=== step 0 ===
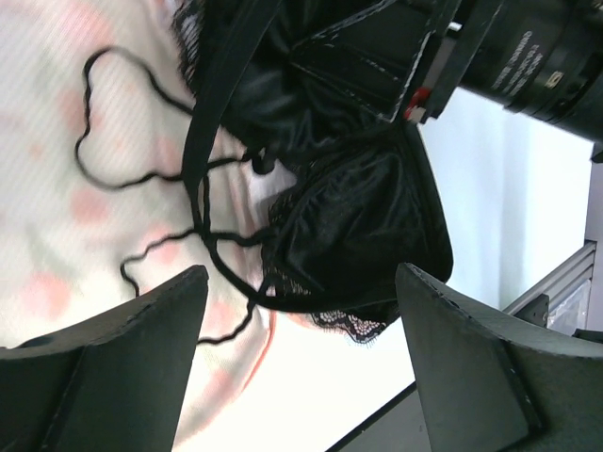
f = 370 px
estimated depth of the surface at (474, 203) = 16.7 inches
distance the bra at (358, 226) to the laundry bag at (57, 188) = 8.2 inches
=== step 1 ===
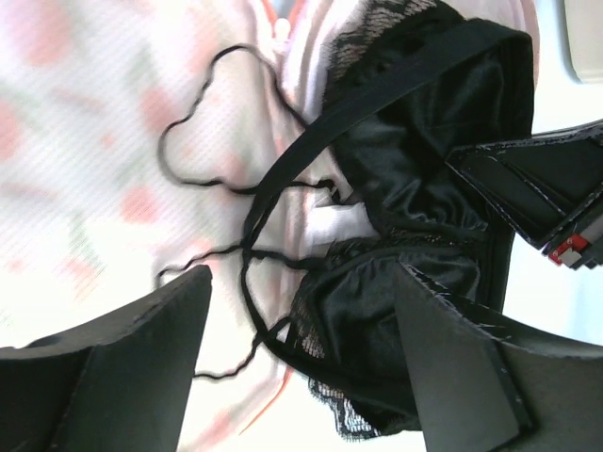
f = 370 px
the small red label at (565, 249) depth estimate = 7.5 inches
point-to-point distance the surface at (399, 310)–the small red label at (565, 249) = 4.6 inches
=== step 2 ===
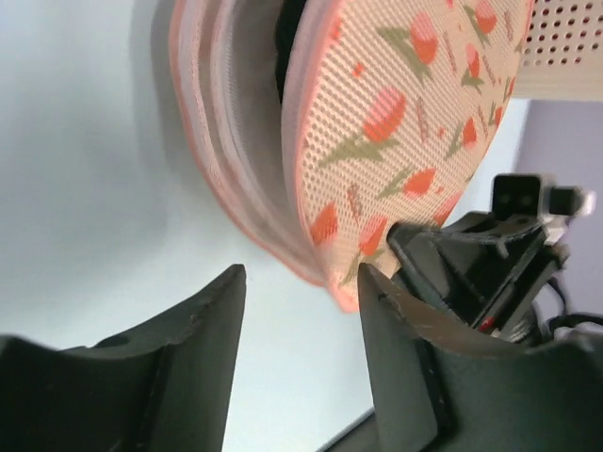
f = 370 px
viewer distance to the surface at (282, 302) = 9.1 inches
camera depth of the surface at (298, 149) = 5.0 inches
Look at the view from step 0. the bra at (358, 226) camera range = 12.0 inches
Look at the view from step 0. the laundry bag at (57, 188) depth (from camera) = 7.5 inches
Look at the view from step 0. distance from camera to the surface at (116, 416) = 3.1 inches
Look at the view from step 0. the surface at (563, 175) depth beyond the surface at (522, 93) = 14.7 inches
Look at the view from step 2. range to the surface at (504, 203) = 11.8 inches
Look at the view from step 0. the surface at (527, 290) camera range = 21.8 inches
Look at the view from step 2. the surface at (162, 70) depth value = 5.6 inches
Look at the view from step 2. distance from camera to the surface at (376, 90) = 5.6 inches
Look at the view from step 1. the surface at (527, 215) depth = 8.2 inches
